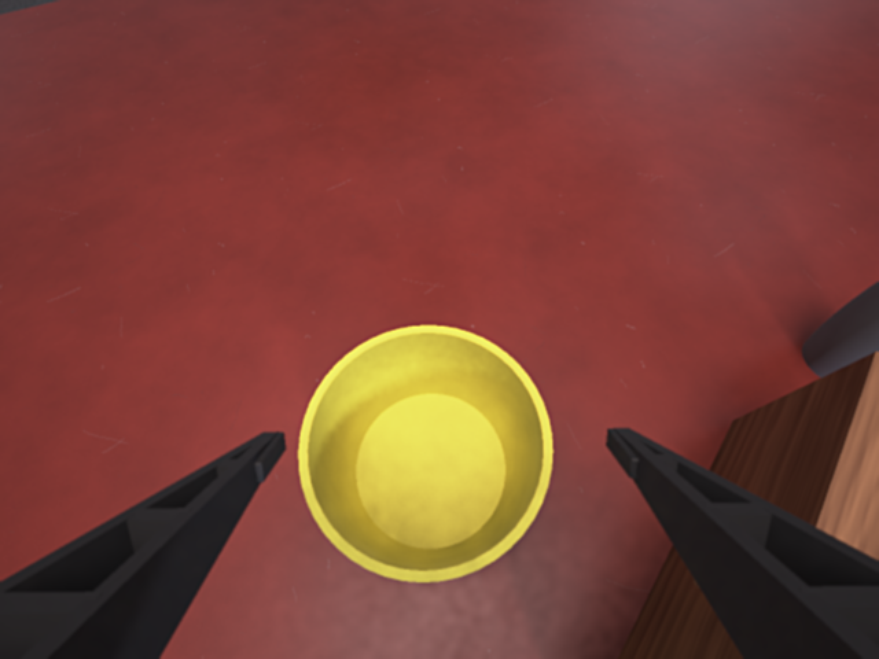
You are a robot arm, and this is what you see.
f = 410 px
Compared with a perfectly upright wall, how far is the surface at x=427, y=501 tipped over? 90°
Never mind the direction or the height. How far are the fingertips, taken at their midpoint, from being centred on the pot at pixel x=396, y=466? 0.7 inches
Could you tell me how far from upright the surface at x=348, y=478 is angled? 15°
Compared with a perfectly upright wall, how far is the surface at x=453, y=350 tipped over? 2°
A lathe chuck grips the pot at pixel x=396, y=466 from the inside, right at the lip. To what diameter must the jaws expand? 4.1 inches
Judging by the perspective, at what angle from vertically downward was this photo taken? 29°
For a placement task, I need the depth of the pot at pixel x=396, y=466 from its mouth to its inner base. 2.6 inches
